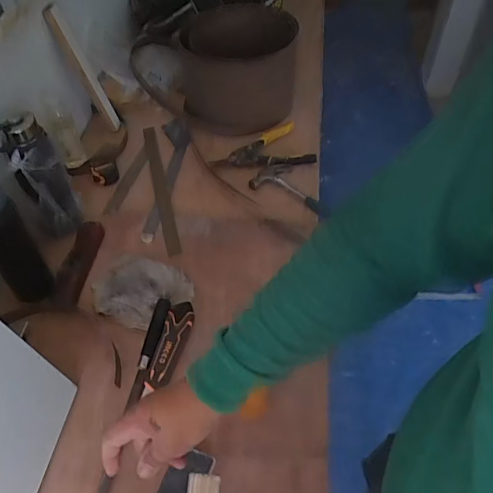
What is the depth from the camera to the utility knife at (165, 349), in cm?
77.2
